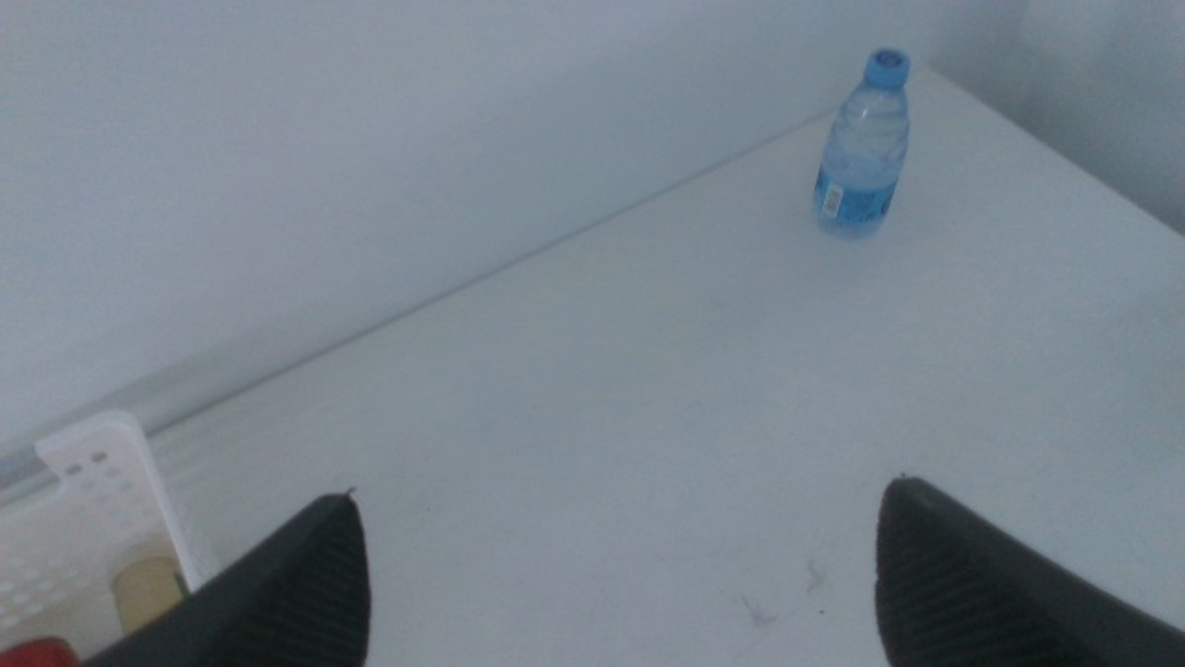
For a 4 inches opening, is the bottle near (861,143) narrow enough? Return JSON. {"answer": true}
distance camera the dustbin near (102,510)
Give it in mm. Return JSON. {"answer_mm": 528}
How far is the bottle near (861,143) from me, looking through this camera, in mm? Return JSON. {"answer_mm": 674}
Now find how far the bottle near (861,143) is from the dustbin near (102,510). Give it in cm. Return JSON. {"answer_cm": 60.2}
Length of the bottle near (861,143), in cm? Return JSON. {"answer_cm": 15.4}
